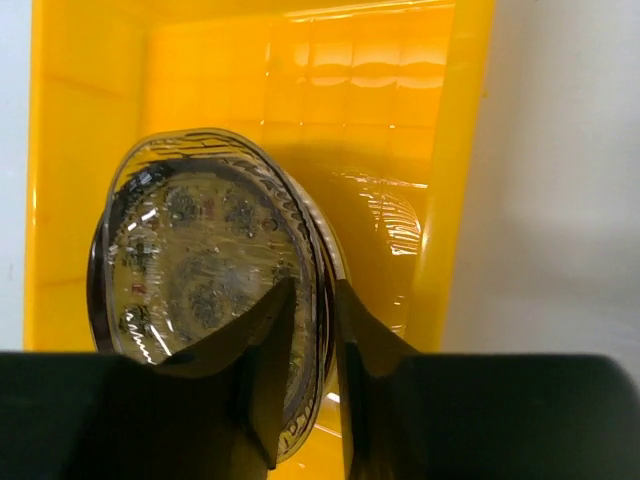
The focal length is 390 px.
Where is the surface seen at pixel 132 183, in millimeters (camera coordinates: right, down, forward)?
(-96, -26, 191)

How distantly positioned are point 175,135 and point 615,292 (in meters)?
0.200

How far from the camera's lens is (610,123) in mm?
155

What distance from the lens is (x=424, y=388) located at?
3.2cm

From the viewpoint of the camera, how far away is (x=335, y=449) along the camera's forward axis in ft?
0.705

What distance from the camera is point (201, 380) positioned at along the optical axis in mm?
44

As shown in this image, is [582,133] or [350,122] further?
[350,122]

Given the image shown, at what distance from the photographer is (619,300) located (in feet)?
0.514

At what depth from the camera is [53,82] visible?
0.224 meters

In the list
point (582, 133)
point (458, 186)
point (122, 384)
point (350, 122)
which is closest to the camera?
point (122, 384)

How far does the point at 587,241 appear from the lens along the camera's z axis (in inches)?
6.31

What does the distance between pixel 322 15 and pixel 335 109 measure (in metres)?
0.050

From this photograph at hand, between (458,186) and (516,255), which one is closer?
(458,186)

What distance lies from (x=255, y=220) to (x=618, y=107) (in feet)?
0.504

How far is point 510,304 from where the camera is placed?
0.175 m

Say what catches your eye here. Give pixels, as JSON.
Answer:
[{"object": "clear glass plate", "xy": [200, 290]}]

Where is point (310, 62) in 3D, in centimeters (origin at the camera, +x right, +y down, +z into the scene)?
(-1.0, -9.3, 20.9)
